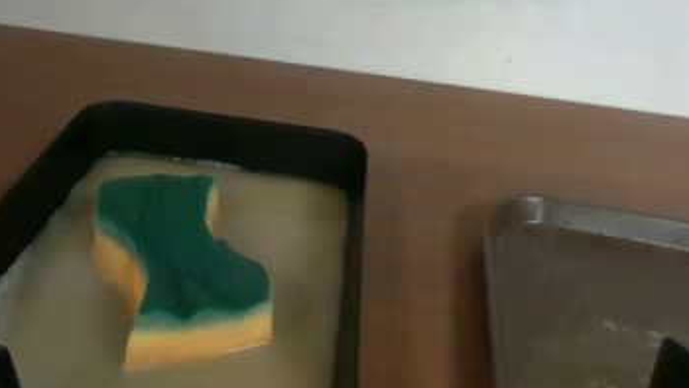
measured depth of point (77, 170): 401 mm
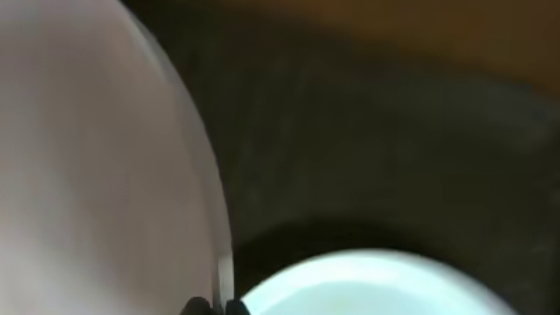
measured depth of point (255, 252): 249 mm
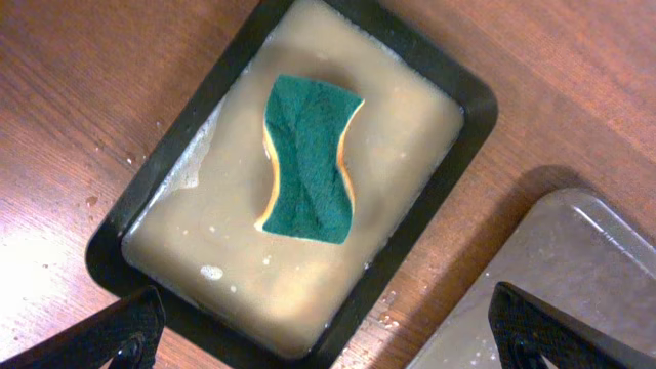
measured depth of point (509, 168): 290 mm
